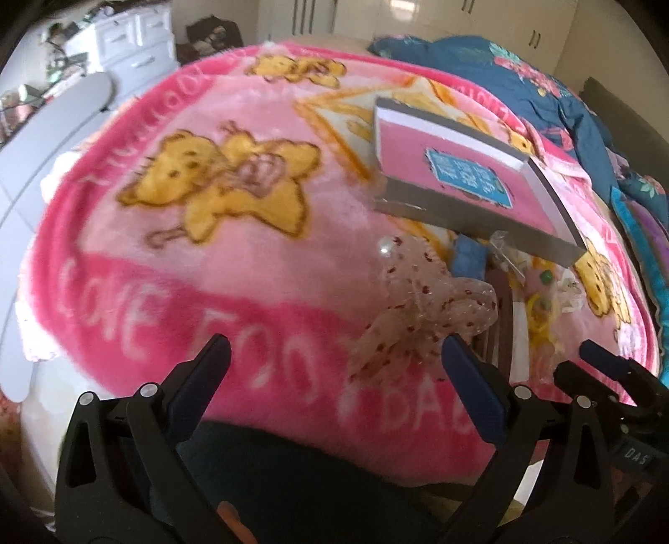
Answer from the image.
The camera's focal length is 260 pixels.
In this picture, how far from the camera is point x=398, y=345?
Depth: 13.6 cm.

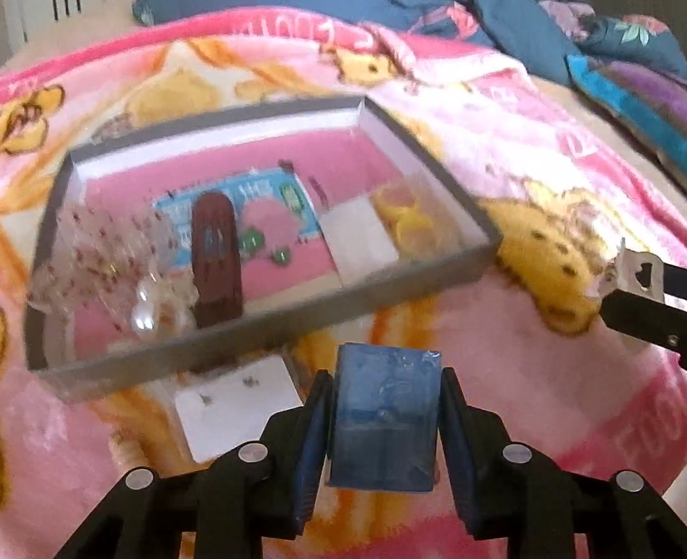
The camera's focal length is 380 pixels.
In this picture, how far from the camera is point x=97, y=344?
Depth: 19.8 cm.

